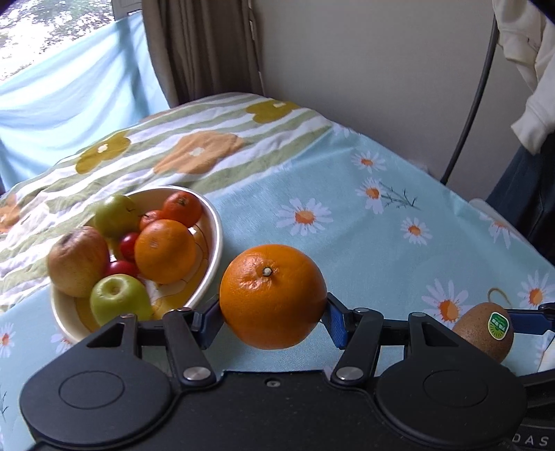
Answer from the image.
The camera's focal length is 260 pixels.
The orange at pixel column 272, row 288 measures 5.4 centimeters across.
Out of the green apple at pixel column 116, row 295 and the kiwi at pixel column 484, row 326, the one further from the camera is the green apple.
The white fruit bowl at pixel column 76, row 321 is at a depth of 18.6 centimeters.
